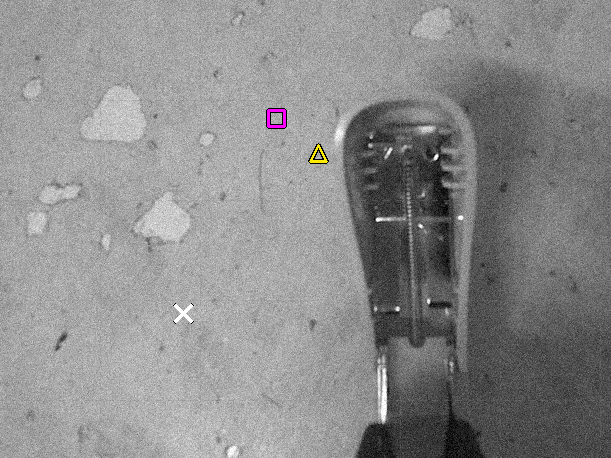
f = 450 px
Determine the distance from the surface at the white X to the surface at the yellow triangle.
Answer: roughly 5.7cm
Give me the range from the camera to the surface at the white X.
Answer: roughly 14.2cm
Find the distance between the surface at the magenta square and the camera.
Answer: roughly 13.7cm
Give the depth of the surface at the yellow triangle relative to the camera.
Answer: roughly 13.2cm
